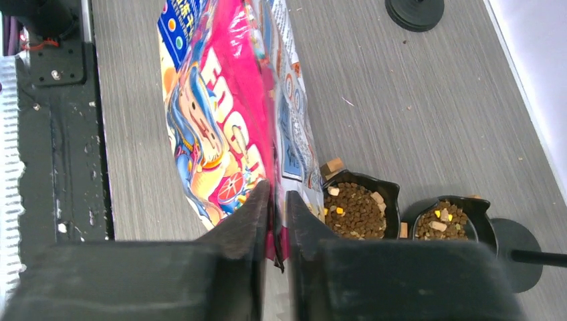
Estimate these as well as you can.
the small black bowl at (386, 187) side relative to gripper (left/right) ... right
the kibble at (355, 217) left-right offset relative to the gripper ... right 99 mm
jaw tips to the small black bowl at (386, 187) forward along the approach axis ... 139 mm
